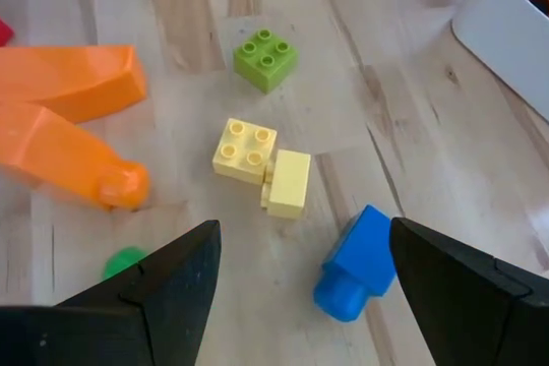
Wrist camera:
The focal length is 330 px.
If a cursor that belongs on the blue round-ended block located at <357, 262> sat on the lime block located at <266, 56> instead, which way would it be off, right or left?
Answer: left
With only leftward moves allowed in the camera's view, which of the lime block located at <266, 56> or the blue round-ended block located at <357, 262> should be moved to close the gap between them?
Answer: the blue round-ended block
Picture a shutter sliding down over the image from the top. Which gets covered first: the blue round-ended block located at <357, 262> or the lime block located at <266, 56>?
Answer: the lime block
